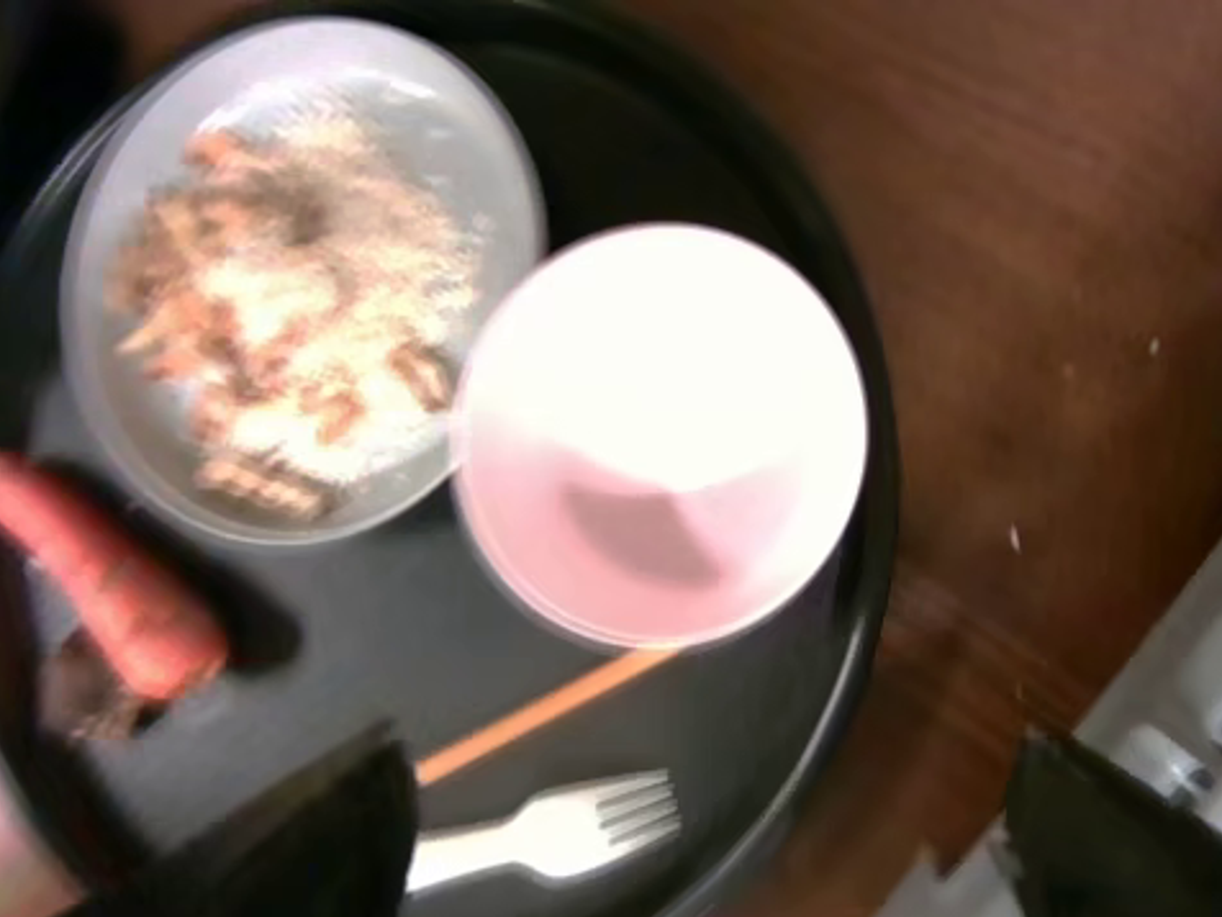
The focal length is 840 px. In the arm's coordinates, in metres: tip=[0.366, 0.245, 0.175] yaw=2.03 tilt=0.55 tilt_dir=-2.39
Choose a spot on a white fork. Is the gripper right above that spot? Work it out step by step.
White fork: at (540, 830)
Going straight down, the gripper lands at: (811, 621)
Offset right in the picture ≈ -0.088 m
Offset up in the picture ≈ -0.069 m
Picture right, in the arm's axes = (cos(yaw), sin(yaw)) = (cos(2.03), sin(2.03)) = (-0.443, 0.896)
Picture up, in the arm's axes = (-sin(yaw), cos(yaw)) = (-0.896, -0.443)
Move = offset right × picture right + offset up × picture up = -0.088 × (-0.443, 0.896) + (-0.069) × (-0.896, -0.443) = (0.101, -0.048) m
Goal = tip + move = (0.366, 0.245) + (0.101, -0.048) = (0.467, 0.197) m
Length of the move = √(0.101² + (-0.048)²) = 0.112 m
Lined up (within 0.02 m)? 0.112 ≥ 0.02, so no
